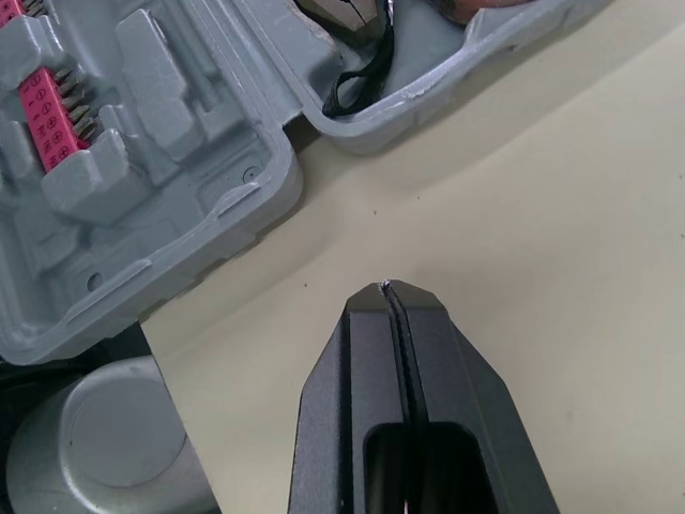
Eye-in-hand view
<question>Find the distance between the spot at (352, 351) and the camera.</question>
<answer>approx. 67 mm</answer>
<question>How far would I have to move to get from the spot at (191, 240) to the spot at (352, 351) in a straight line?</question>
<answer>approx. 82 mm</answer>
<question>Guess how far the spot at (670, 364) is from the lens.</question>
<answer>approx. 106 mm</answer>
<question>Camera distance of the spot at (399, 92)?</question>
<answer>approx. 123 mm</answer>
